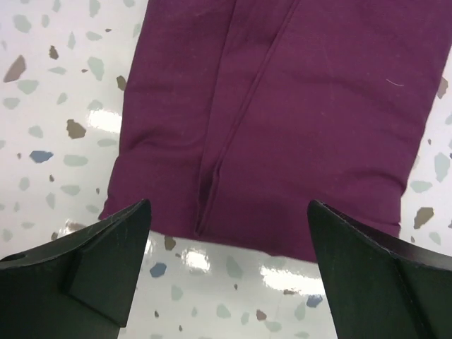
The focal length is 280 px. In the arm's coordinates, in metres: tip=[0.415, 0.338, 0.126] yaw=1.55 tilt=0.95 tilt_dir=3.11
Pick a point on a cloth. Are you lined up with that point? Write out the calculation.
Cloth: pixel (265, 107)
Where the gripper would land if lowered straight down: (228, 203)
Offset right in the image ≈ 0.029 m
Offset up in the image ≈ 0.074 m
Image right, in the arm's axes = (cos(yaw), sin(yaw)) = (cos(1.55), sin(1.55)) = (0.021, 1.000)
Image up, in the arm's axes = (-sin(yaw), cos(yaw)) = (-1.000, 0.021)
Move = offset right × image right + offset up × image up = 0.029 × (0.021, 1.000) + 0.074 × (-1.000, 0.021) = (-0.073, 0.031) m
New position = tip + move = (0.415, 0.338) + (-0.073, 0.031) = (0.342, 0.369) m
Length of the move = √((-0.073)² + 0.031²) = 0.079 m
Lined up (within 0.02 m)? 0.079 ≥ 0.02, so no
